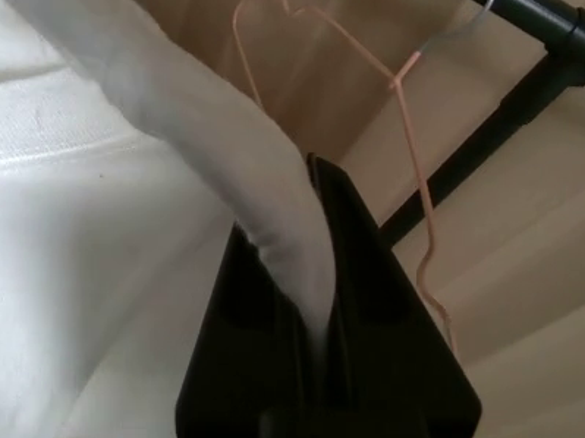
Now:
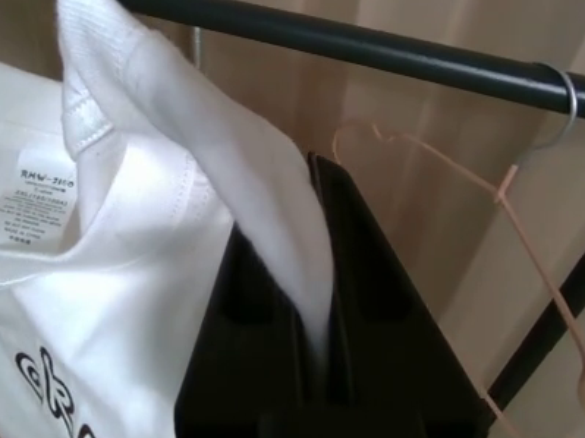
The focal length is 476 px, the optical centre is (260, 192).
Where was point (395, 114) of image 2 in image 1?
out of view
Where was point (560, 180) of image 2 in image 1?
[435, 100]
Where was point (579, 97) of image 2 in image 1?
out of view
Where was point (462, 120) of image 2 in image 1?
[365, 20]
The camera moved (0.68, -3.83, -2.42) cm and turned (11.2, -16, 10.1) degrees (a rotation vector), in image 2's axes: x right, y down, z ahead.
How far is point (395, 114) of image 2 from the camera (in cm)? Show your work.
Match in image 1: out of view, so can't triangulate
Depth: about 53.2 cm
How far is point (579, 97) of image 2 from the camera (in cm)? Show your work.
Match in image 1: out of view, so can't triangulate
Depth: about 25.3 cm
